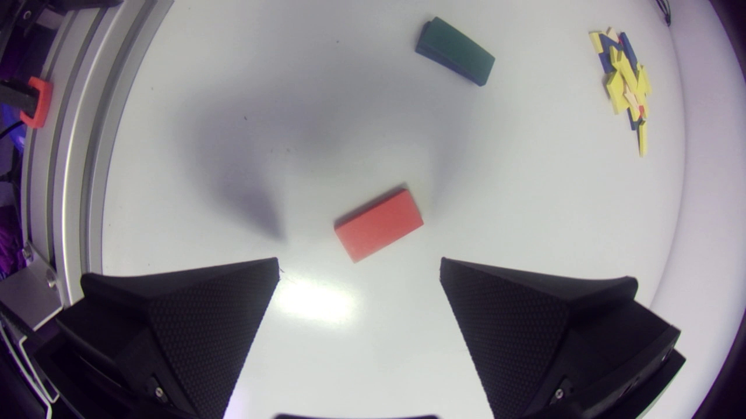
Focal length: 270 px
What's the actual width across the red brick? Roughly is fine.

2 cm.

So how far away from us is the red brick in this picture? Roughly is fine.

13 cm.

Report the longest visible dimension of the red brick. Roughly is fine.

4 cm.

